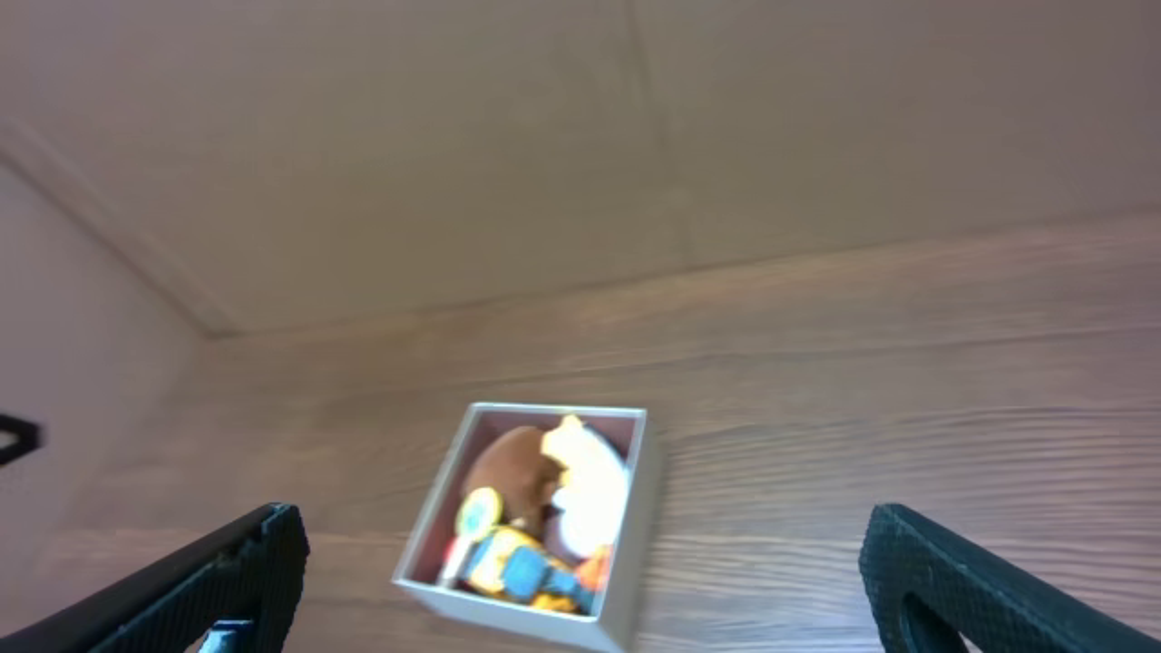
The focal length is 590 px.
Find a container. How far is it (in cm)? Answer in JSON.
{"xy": [490, 610], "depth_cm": 49.9}
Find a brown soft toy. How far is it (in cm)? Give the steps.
Location: (514, 470)
Opposite edges: (503, 507), (543, 434)
Size in pixels = √((543 - 503)² + (507 - 434)²) = 83 px
Real size ≈ 8.0 cm
Distance = focal length × real size / size in pixels = 590 × 8.0 / 83 = 56.9 cm
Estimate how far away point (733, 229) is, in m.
0.74
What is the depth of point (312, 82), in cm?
68.4
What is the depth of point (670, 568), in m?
0.54
